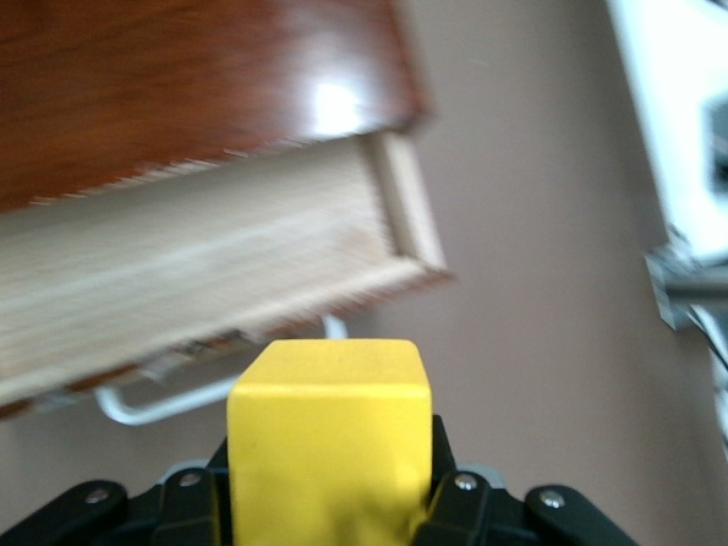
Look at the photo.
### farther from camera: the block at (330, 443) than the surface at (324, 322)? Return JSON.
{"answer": false}

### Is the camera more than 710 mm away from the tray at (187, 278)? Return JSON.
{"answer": false}

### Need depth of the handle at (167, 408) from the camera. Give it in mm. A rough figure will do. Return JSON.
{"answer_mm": 320}

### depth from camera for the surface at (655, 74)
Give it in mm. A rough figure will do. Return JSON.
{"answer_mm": 488}

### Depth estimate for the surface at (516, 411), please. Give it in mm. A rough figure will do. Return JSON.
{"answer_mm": 531}

